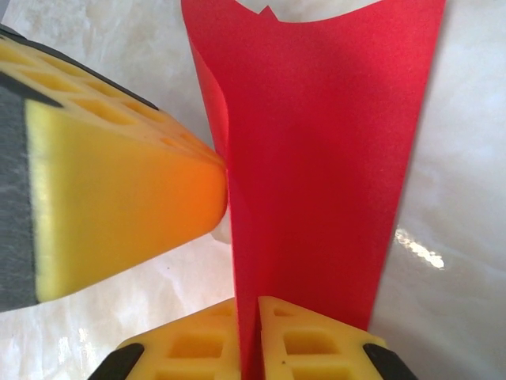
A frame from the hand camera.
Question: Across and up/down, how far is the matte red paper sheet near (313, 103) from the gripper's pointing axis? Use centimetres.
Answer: Right by 1.9 centimetres; up by 5.5 centimetres.

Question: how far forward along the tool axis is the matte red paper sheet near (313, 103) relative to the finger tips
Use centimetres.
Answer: About 3.3 centimetres.

